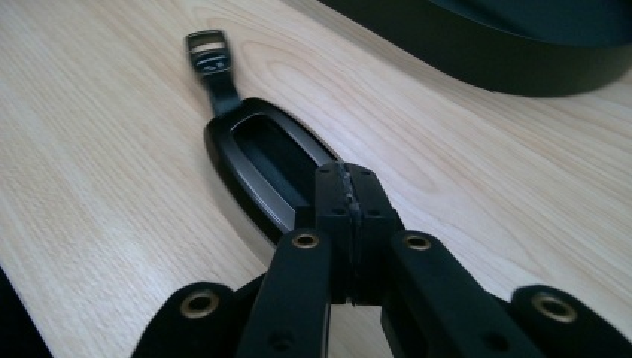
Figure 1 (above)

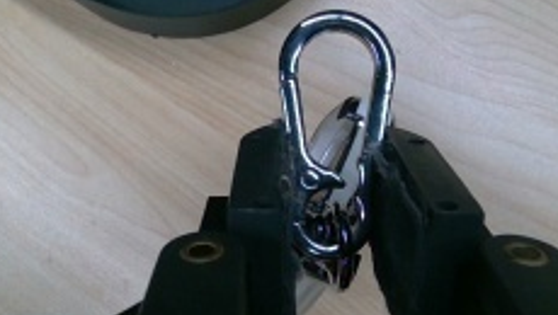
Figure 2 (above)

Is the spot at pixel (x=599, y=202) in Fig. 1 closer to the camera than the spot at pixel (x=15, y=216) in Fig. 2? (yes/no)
Yes.
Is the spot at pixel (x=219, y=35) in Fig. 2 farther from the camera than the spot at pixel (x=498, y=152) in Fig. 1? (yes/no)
Yes.
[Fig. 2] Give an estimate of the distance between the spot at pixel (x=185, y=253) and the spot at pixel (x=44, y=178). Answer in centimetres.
18.2 cm.
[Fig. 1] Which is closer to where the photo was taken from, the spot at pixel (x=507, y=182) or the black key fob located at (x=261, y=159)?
The black key fob located at (x=261, y=159).
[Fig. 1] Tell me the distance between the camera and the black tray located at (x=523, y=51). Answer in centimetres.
13.8 cm.
